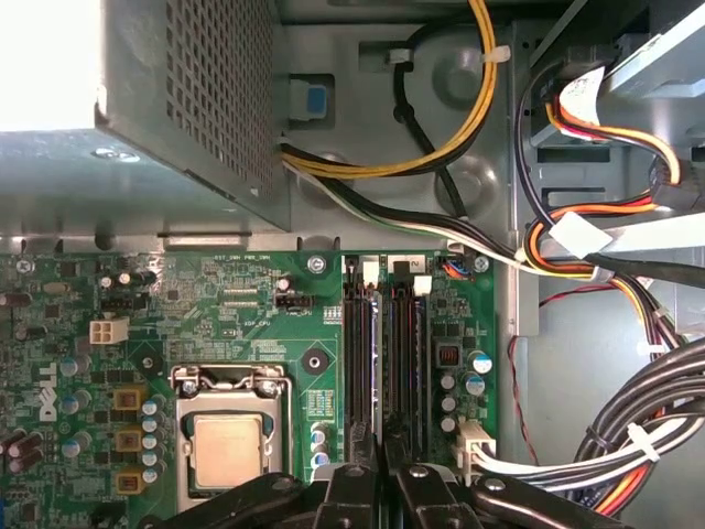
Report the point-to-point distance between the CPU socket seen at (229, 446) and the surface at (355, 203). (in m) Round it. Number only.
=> 0.12
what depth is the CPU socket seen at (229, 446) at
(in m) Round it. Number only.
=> 0.19
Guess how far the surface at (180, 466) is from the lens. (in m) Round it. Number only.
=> 0.19
